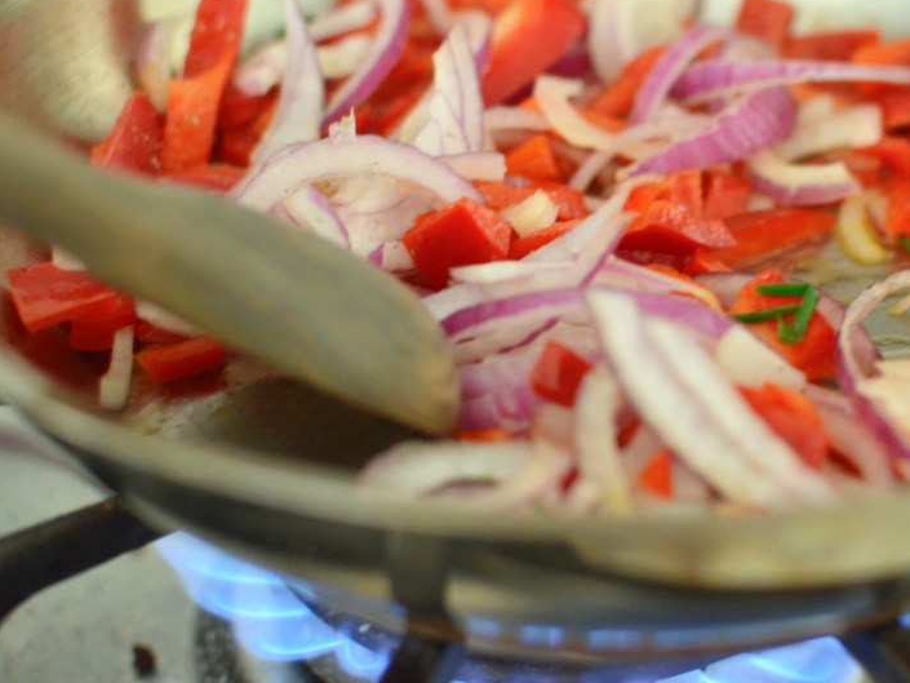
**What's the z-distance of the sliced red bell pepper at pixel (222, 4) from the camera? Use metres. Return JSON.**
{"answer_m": 0.406}

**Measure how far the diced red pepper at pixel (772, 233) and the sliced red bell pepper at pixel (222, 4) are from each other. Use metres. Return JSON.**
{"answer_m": 0.130}

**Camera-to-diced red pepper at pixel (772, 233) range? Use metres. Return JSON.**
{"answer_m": 0.394}

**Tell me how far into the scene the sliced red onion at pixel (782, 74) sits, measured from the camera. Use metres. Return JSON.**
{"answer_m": 0.406}

